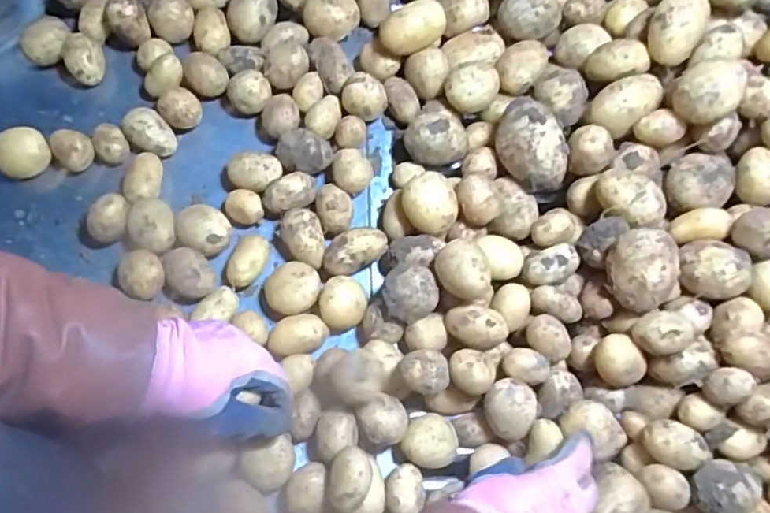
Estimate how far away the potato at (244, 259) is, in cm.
56.1
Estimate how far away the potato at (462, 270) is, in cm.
49.8
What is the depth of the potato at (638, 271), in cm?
46.6
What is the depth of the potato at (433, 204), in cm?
53.0
